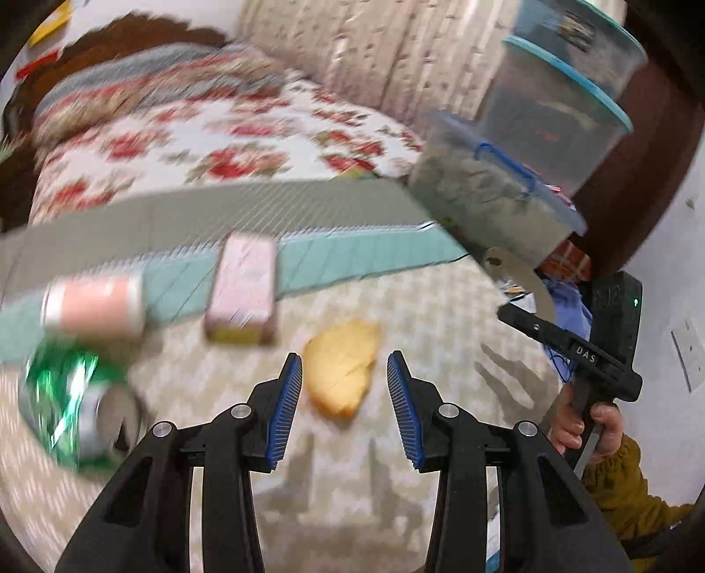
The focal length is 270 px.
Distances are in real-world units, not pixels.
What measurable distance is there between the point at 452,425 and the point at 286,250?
276mm

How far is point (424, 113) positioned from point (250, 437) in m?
1.416

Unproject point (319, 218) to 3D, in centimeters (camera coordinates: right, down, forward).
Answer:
(-3.8, -11.1, 37.5)

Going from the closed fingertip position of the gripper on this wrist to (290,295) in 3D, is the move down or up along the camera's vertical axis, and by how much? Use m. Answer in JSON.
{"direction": "up", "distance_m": 0.035}

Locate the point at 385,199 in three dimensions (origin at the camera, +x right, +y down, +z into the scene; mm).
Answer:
(74, -181, 480)

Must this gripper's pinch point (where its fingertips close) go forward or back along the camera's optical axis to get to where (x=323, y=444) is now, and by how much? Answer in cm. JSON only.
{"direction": "forward", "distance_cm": 5.2}

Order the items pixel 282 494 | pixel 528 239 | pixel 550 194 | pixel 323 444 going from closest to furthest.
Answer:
1. pixel 282 494
2. pixel 323 444
3. pixel 550 194
4. pixel 528 239

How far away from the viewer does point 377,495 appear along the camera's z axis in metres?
0.165

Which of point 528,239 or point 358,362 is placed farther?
point 528,239

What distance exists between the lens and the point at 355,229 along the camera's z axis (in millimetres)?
383

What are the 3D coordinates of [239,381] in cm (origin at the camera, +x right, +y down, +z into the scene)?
(-8.4, 6.7, 19.3)

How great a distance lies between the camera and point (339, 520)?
0.476 feet

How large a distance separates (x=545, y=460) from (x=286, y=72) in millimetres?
1692

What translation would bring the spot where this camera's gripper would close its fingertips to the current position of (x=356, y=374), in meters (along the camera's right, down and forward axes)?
(0.009, 0.028, 0.078)

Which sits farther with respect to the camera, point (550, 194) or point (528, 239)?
point (528, 239)

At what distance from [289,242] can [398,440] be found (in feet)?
0.817

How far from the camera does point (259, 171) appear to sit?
54.2 centimetres

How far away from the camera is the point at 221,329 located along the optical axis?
0.635 feet

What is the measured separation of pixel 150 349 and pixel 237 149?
0.620 meters

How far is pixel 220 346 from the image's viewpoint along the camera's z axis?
0.675 feet

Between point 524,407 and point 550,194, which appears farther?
point 550,194

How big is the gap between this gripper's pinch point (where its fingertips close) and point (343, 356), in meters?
0.086

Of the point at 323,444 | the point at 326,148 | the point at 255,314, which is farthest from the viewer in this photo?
the point at 326,148

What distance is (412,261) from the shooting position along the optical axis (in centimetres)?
37.8

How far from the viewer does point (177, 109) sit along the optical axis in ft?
2.478

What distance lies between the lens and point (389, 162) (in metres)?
0.816

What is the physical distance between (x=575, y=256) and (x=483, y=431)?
55.34 inches
